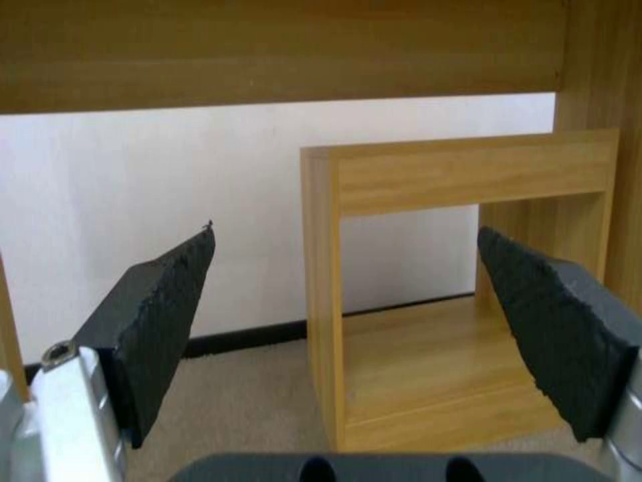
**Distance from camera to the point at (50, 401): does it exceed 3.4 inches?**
No

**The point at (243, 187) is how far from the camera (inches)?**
40.1 inches

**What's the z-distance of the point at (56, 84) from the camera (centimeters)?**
61.8 centimeters

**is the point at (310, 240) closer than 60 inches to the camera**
Yes

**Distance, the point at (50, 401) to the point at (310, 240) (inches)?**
28.7 inches

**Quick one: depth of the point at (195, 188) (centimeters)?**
99.5 centimeters

